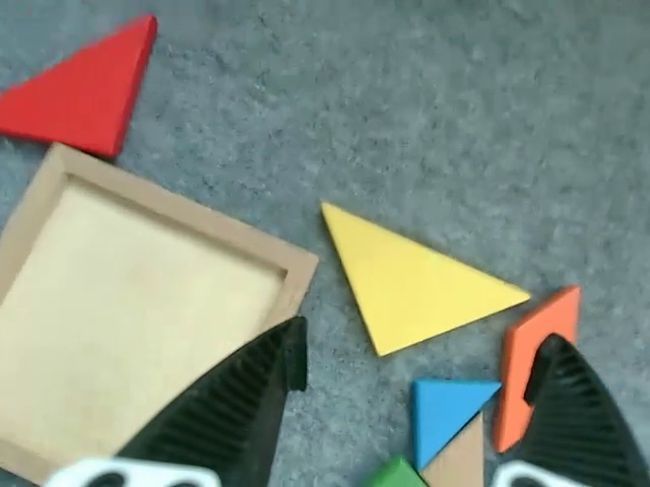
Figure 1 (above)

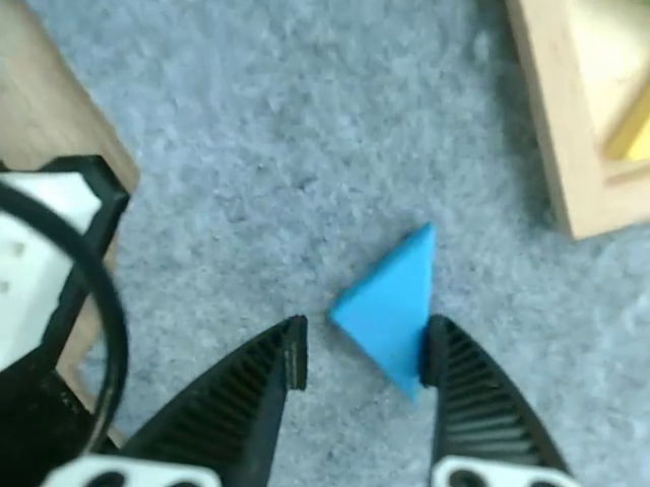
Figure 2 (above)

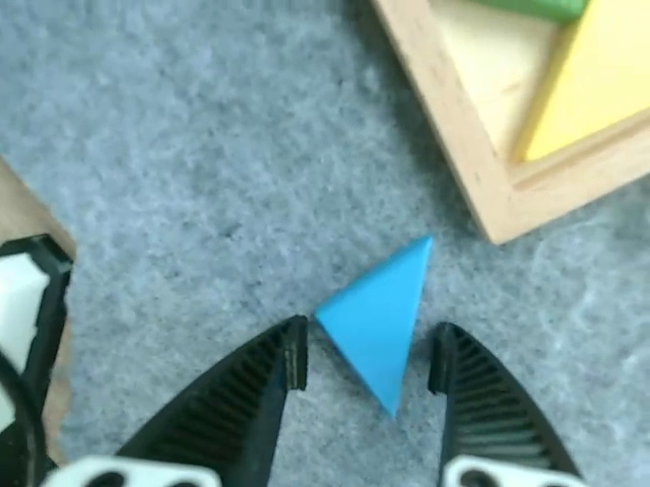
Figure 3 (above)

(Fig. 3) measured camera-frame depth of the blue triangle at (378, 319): 11.1 cm.
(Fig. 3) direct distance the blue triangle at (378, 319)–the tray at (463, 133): 4.7 cm.
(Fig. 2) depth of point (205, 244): 11.5 cm.
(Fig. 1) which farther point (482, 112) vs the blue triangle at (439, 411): Point (482, 112).
